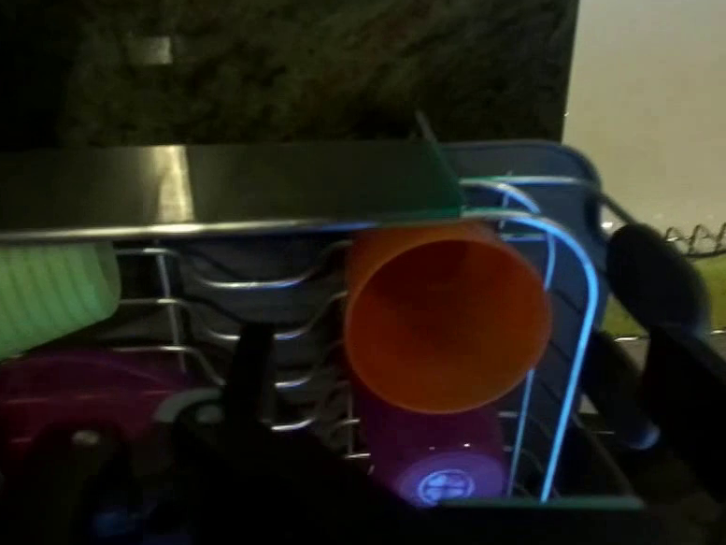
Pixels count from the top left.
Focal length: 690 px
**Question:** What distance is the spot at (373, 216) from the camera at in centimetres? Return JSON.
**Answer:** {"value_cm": 23.7}

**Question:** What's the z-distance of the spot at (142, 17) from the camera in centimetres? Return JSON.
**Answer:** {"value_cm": 30.7}

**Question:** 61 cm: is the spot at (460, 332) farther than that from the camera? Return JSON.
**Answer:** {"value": false}

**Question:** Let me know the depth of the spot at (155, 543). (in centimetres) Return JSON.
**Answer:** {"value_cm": 11.5}

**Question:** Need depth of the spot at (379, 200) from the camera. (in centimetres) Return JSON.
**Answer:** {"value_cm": 24.7}

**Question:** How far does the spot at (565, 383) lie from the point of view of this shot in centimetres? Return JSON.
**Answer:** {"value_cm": 29.8}

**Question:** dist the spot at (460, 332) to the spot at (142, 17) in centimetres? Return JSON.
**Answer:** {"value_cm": 20.0}

